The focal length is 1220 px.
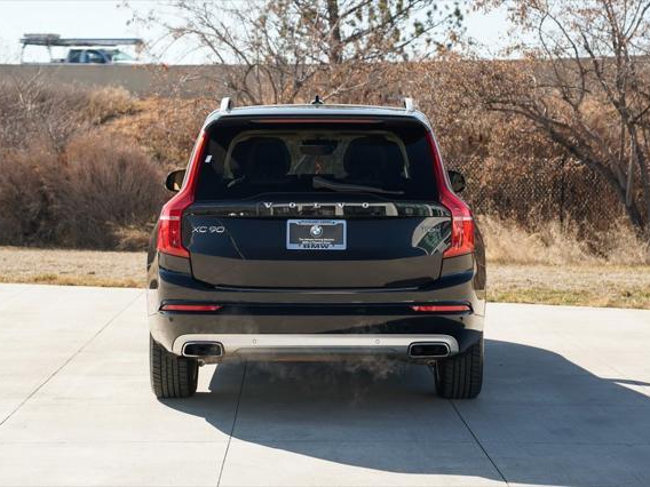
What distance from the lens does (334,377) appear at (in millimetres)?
8681

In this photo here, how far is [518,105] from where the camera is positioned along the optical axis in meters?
19.9

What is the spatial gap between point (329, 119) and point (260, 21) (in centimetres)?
1744

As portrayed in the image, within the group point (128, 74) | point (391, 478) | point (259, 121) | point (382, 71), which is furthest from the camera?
point (128, 74)

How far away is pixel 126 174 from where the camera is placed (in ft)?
74.9

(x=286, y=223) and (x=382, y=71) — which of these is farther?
(x=382, y=71)

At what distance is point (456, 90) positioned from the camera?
19800 mm

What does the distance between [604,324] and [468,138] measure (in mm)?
10127

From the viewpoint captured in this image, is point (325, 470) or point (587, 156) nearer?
point (325, 470)

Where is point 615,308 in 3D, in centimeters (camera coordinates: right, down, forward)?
(301, 67, 1265)

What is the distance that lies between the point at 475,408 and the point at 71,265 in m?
11.1

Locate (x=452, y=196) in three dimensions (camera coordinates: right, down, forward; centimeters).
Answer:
(73, -27, 703)

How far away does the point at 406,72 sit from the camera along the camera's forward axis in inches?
865

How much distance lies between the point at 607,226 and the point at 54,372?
45.6ft

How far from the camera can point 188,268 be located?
6904 millimetres

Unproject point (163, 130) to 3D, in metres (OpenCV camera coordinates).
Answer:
(-3.24, -2.25, 24.35)

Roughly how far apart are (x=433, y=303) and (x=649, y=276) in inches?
407

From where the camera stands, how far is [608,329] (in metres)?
11.0

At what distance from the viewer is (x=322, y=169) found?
31.5 ft

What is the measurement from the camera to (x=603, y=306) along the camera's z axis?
12.8 m

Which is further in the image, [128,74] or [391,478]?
[128,74]

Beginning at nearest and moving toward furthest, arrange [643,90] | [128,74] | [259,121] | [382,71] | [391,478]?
1. [391,478]
2. [259,121]
3. [643,90]
4. [382,71]
5. [128,74]

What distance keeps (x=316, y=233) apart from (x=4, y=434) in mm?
2070
